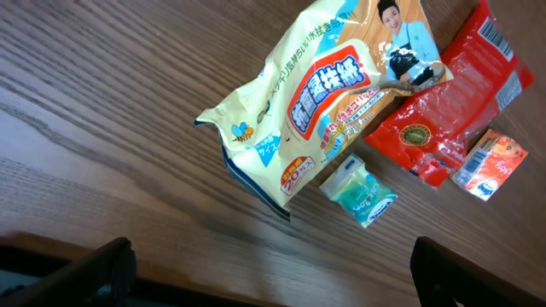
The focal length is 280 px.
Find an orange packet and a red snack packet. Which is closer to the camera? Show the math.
Orange packet: at (497, 153), depth ≈ 31.2 cm
Red snack packet: at (421, 136), depth ≈ 27.2 cm
Comparison: 27.2 < 31.2
Closer: red snack packet
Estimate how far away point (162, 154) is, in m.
0.25
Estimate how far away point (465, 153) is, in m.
0.28
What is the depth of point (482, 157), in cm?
31.5
